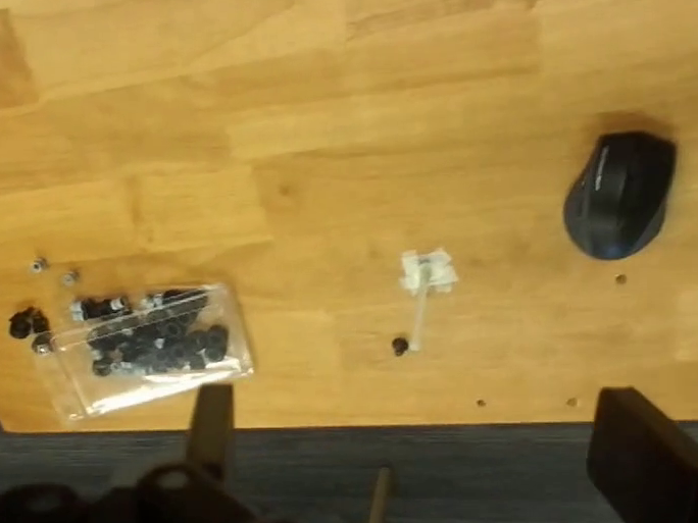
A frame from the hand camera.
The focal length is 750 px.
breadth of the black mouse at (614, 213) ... 6.4 centimeters
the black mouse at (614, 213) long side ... 9.5 centimeters
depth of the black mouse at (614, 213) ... 54.6 centimeters
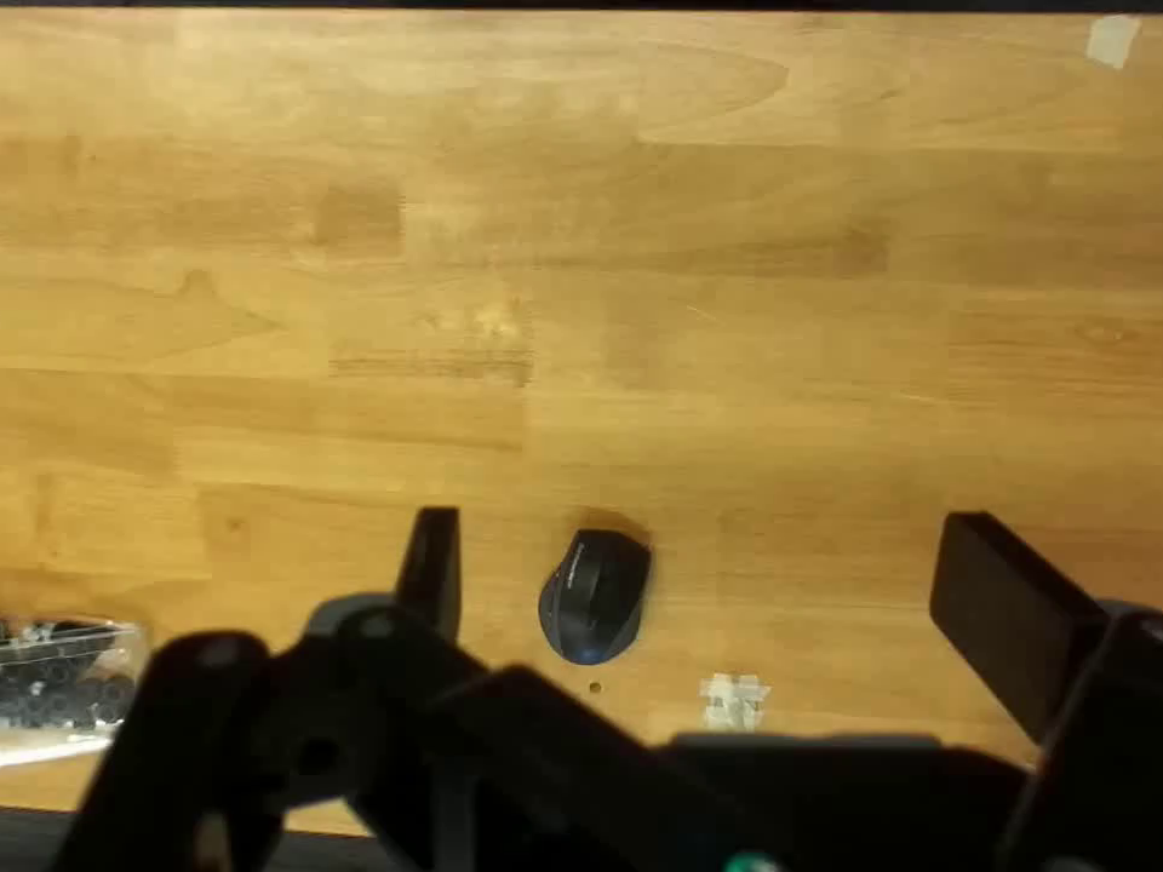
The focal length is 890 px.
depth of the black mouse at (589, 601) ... 58.9 centimeters
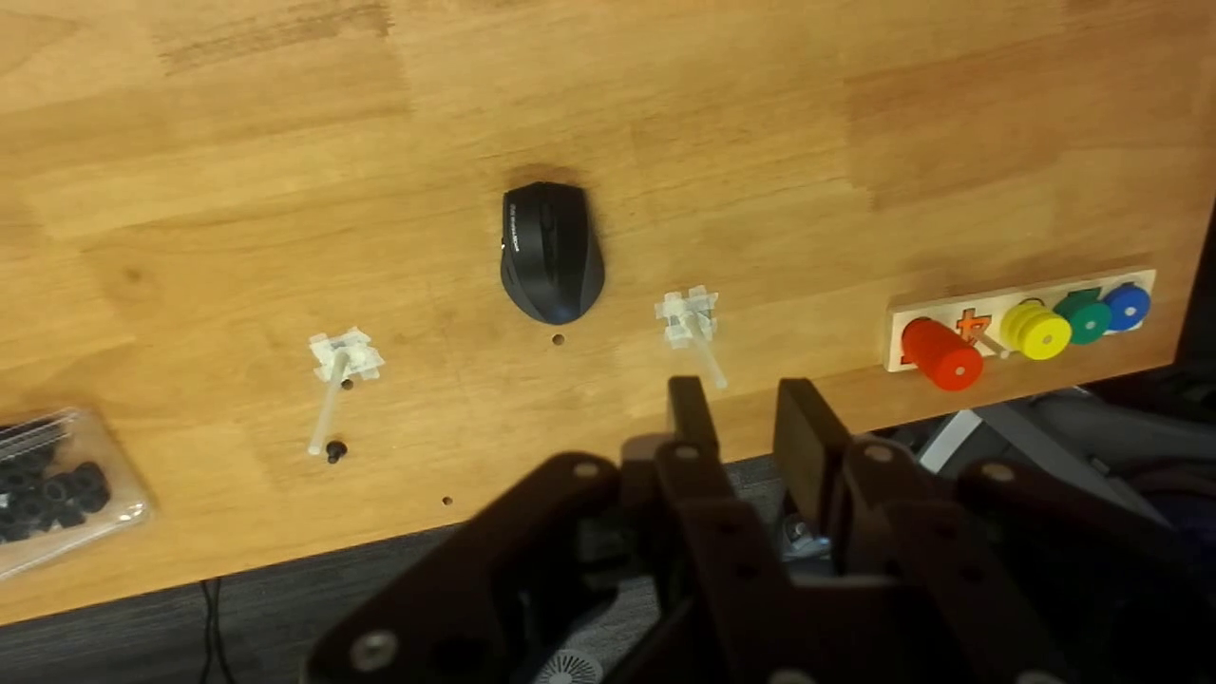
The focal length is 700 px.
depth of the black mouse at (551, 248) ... 45.5 centimeters
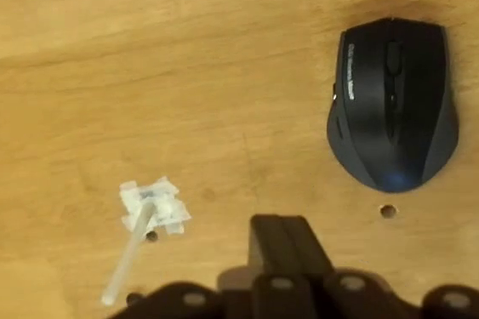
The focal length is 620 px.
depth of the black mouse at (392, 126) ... 33.8 centimeters
